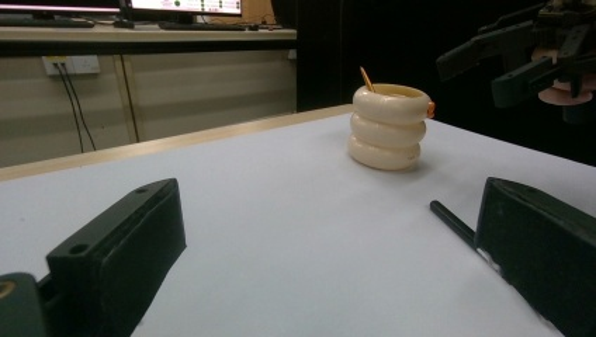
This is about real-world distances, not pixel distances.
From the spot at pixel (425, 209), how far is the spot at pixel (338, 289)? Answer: 158mm
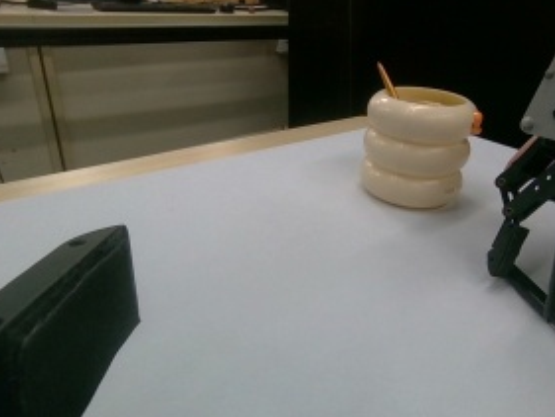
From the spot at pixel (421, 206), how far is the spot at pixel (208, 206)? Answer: 199mm
